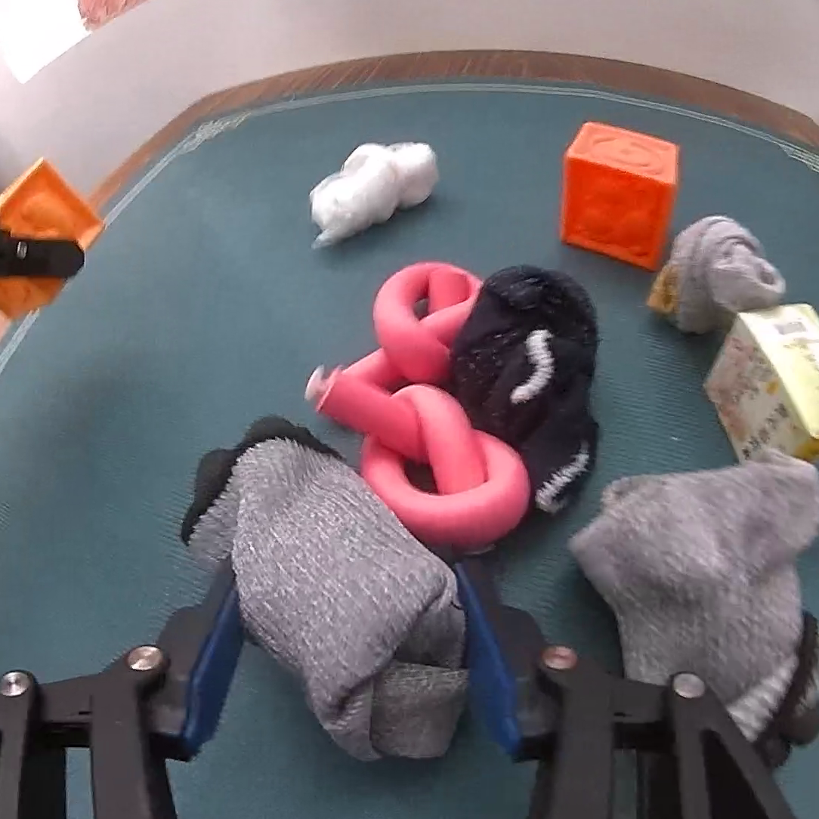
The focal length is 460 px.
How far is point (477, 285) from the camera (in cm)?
17.6
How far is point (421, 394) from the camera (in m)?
0.15
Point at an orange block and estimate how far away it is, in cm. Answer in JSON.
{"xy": [617, 177], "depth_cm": 15.4}
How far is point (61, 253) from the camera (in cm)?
16.4
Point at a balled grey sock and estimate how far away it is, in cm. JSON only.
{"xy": [341, 593], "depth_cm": 9.5}
